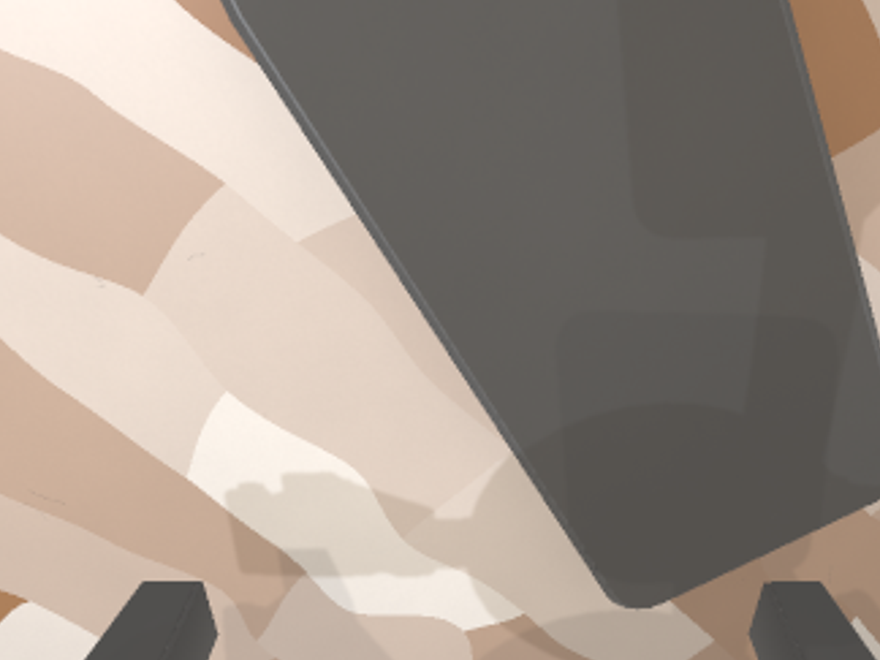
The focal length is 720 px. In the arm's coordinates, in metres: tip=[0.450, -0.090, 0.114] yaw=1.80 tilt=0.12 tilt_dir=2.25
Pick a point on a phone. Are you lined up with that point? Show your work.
Phone: pixel (588, 126)
Where the gripper would land: (464, 460)
Gap right in the picture ≈ 0.018 m
Gap up in the picture ≈ 0.063 m
Picture right, in the arm's axes = (cos(yaw), sin(yaw)) = (cos(1.80), sin(1.80)) = (-0.227, 0.974)
Picture up, in the arm's axes = (-sin(yaw), cos(yaw)) = (-0.974, -0.227)
Move = gap right · picture right + gap up · picture up = 0.018 · (-0.227, 0.974) + 0.063 · (-0.974, -0.227) = (-0.065, 0.003) m
New position = tip + move = (0.450, -0.090) + (-0.065, 0.003) = (0.385, -0.087) m
Distance to move = √((-0.065)² + 0.003²) = 0.065 m
Lined up (within 0.02 m)? 0.065 ≥ 0.02, so no
